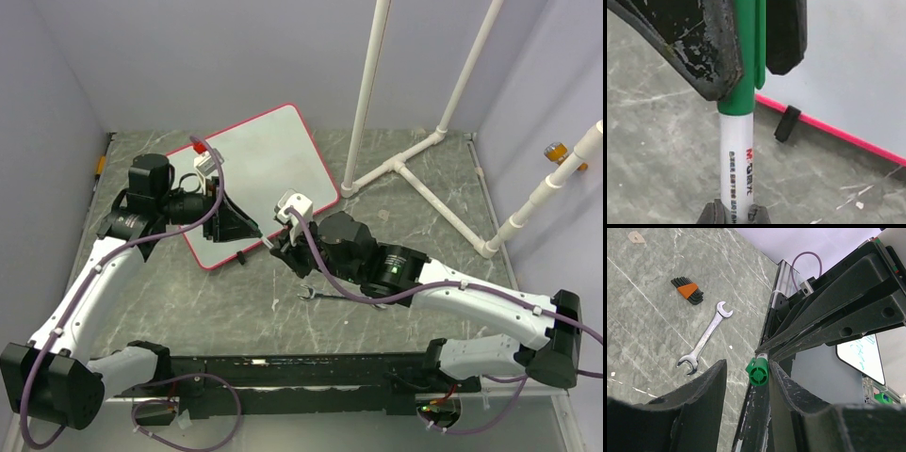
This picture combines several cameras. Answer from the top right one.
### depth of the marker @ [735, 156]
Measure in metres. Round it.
roughly 0.13 m

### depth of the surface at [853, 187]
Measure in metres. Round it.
roughly 0.41 m

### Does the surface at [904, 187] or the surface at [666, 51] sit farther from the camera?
the surface at [904, 187]

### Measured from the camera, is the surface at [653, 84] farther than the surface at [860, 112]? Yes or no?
yes

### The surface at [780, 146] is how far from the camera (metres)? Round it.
roughly 0.43 m

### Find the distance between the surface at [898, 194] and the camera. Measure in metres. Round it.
roughly 0.41 m

